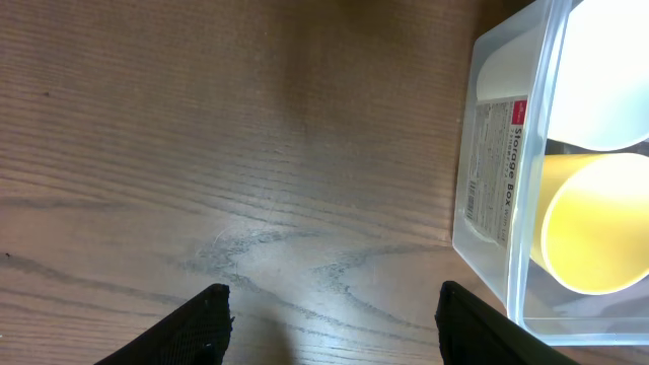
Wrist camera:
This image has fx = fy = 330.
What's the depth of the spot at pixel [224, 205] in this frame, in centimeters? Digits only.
24
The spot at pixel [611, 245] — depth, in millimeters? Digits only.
192
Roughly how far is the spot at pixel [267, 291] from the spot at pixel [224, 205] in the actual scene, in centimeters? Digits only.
8
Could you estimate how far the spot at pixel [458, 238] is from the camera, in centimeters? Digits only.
25
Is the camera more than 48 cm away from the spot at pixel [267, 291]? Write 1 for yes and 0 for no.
0
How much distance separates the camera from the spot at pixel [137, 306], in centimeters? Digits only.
25
